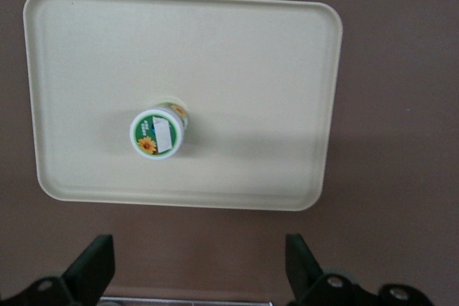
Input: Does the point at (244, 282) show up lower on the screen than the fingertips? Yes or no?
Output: yes
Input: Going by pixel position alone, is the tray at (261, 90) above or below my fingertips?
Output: above
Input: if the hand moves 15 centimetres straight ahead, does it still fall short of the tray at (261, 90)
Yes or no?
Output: yes
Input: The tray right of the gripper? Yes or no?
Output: yes
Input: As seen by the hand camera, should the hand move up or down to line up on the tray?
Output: up
